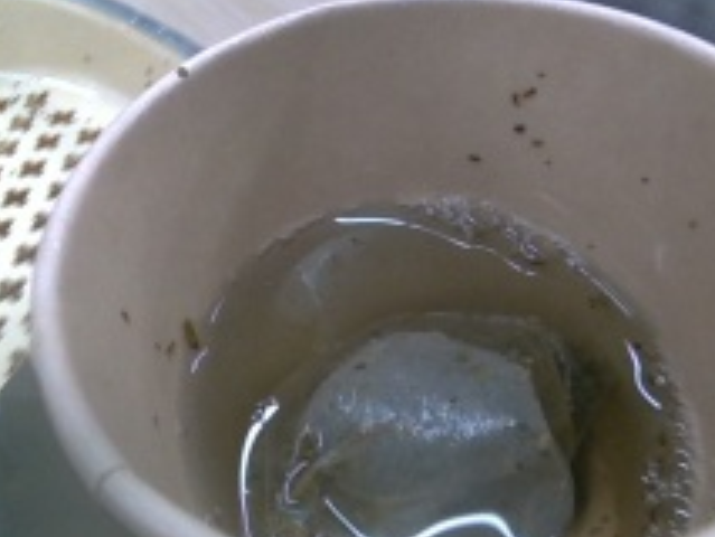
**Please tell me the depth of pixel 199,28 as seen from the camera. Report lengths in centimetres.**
43.6 cm

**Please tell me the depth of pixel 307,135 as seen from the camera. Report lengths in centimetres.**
11.9 cm

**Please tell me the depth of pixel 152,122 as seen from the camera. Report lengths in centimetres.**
9.2 cm

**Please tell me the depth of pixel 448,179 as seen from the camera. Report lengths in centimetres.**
13.6 cm

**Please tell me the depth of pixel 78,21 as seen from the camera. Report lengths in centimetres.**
20.7 cm

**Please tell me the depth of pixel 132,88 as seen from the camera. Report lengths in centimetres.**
20.7 cm

